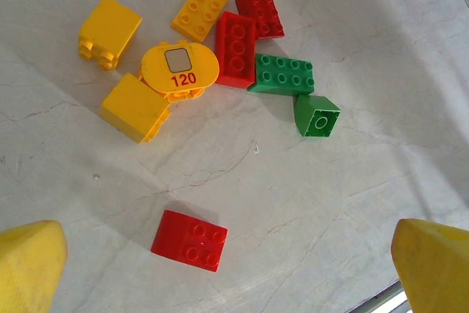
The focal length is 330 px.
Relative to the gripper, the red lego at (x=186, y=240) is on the left.
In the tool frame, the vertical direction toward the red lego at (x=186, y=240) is down.
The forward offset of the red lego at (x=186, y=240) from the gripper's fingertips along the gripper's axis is 0.10 m.
